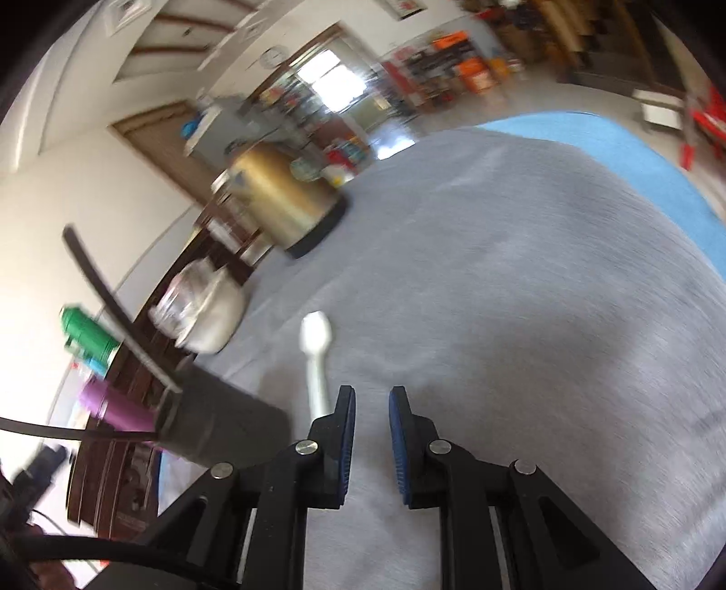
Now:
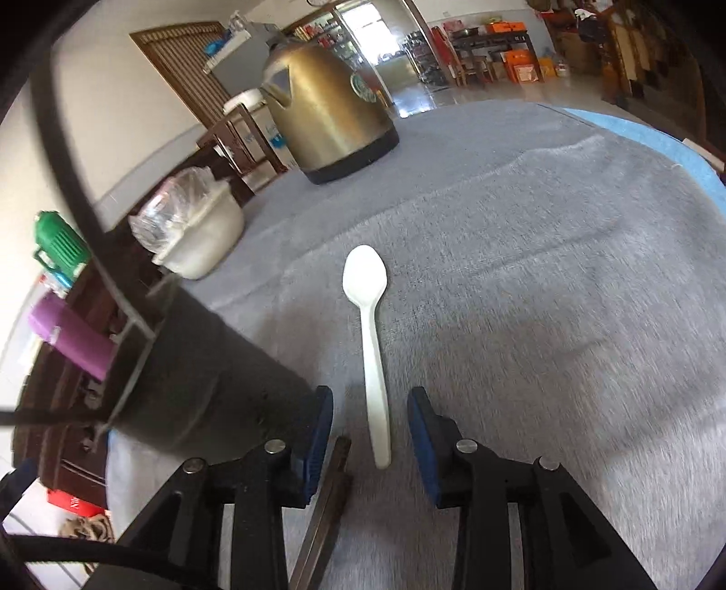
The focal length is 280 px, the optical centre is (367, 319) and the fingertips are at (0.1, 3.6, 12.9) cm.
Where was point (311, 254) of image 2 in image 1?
[289, 322]
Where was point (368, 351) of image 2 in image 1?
[317, 395]
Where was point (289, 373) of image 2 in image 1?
[281, 414]
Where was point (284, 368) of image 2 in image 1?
[278, 411]
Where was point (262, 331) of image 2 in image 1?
[260, 386]
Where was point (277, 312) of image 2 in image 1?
[268, 371]
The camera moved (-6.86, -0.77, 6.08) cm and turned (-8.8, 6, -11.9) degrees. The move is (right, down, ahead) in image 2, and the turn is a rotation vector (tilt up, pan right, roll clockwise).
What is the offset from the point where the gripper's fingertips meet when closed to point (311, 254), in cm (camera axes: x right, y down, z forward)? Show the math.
In image 1: (289, 322)
Lens distortion: small
With the camera's turn undone = (289, 322) rotated by (8.8, -6, 11.9) degrees = (261, 258)
Parallax in x = 261 − 311 = -50 px
Pixels from centre = 261 − 367 = -106 px
Depth = (focal length × move right − pixels from centre × move ahead) ÷ parallax = (280 × (-6.86) − (-106) × 6.08) ÷ (-50) = (-1920.8 − (-644.48)) ÷ (-50) = -1276.32 ÷ (-50) = 25.5 cm
Right of the camera ≈ -5.3 cm
Down from the camera ≈ -6.1 cm
From the fingertips = (right, down, depth) − fingertips = (-5.3, -6.1, 25.5) − (0.1, 3.6, 12.9) = (-5.4, -9.7, 12.6) cm
Between the fingers? no
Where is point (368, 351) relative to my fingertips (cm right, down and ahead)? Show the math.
In image 1: (317, 395)
Lens distortion: small
With the camera's turn undone = (317, 395) rotated by (8.8, -6, 11.9) degrees = (278, 337)
Parallax in x = 278 − 368 = -90 px
Pixels from centre = 278 − 367 = -89 px
Depth = (focal length × move right − pixels from centre × move ahead) ÷ parallax = (280 × (-6.86) − (-89) × 6.08) ÷ (-90) = (-1920.8 − (-541.12)) ÷ (-90) = -1379.68 ÷ (-90) = 15.3 cm
Right of the camera = (x − centre x) × depth ÷ focal length = (368 − 367) × 15.3 ÷ 280 = 0.1 cm
Down from the camera = (y − centre y) × depth ÷ focal length = (351 − 319) × 15.3 ÷ 280 = 1.7 cm
From the fingertips = (right, down, depth) − fingertips = (0.1, 1.7, 15.3) − (0.1, 3.6, 12.9) = (0.0, -1.9, 2.4) cm
Between the fingers? no
